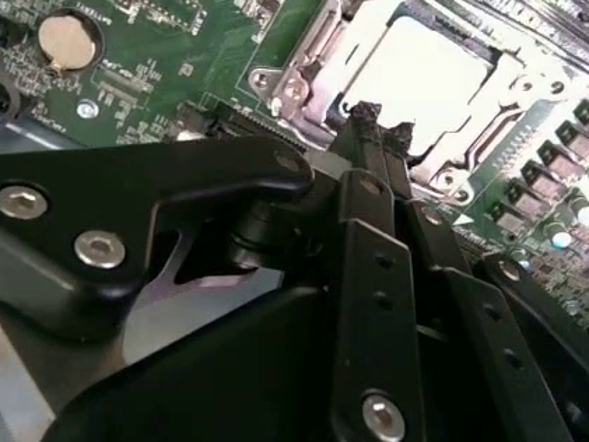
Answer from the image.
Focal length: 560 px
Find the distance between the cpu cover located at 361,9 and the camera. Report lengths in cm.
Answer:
Its depth is about 18.0 centimetres.
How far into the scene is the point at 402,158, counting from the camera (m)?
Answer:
About 0.145 metres from the camera.
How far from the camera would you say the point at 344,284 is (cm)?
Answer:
Close to 8.2 centimetres.
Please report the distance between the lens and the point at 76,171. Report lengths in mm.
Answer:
I'd estimate 84 millimetres.
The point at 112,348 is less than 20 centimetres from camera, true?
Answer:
yes
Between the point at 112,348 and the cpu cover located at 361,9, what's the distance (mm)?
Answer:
144 millimetres
